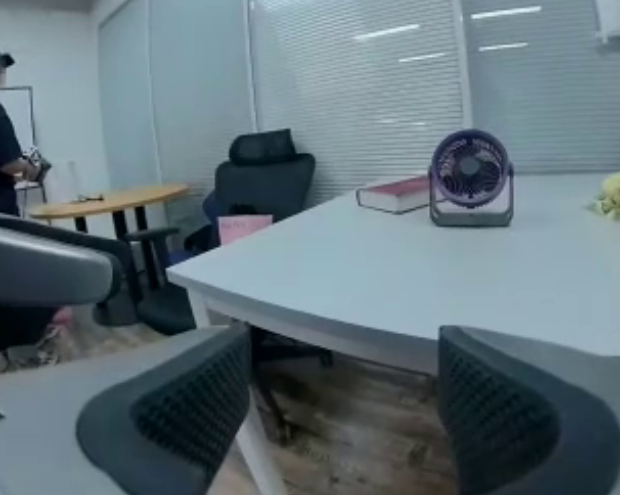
Operator: distance from camera to pixel (x=287, y=401)? Use meters.
Robot: 1.23m
Operator: Of pixel (x=158, y=48) and pixel (x=285, y=408), which lies nearer to the camera?
Robot: pixel (x=285, y=408)
Operator: what depth is pixel (x=119, y=5) at
Use meters.
Robot: 2.11m
